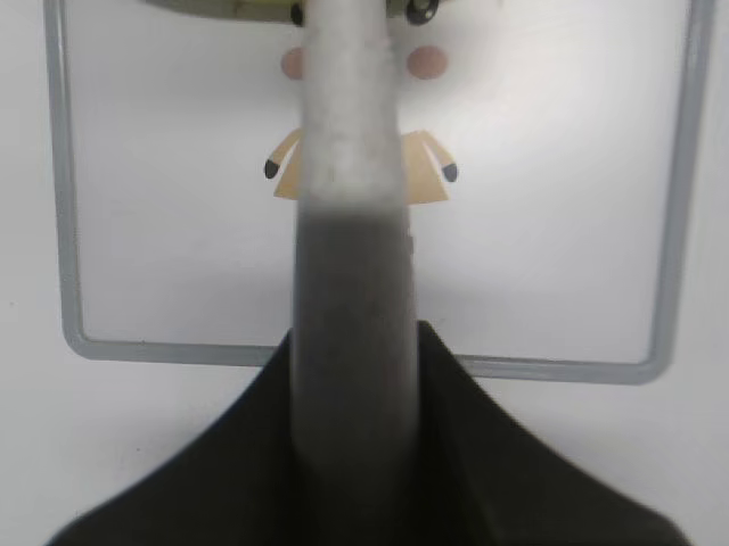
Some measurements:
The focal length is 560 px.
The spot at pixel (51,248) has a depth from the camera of 22.0 cm.
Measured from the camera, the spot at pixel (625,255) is 18.8 cm away.
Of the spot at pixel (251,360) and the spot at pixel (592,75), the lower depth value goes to the spot at pixel (592,75).
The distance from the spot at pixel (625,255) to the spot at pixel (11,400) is 24.5 cm.
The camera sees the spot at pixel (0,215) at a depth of 22.1 cm.
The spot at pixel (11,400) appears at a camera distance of 23.2 cm.
